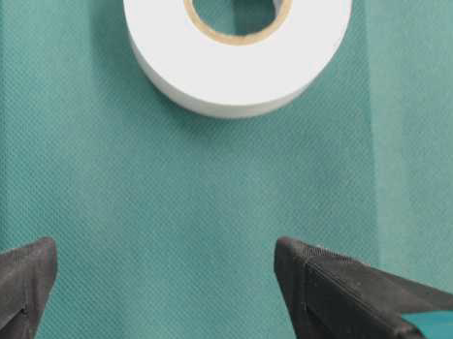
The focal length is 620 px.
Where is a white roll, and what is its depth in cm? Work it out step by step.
Location: (218, 75)
Endpoints: (137, 59), (331, 59)
Span in pixels = 331 − 137 = 194 px
True span ≈ 6.3 cm
Distance from the camera = focal length × true span ÷ span in pixels = 620 × 6.3 ÷ 194 = 20.1 cm
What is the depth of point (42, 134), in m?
0.220
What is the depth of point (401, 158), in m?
0.217
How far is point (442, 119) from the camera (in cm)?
21.7
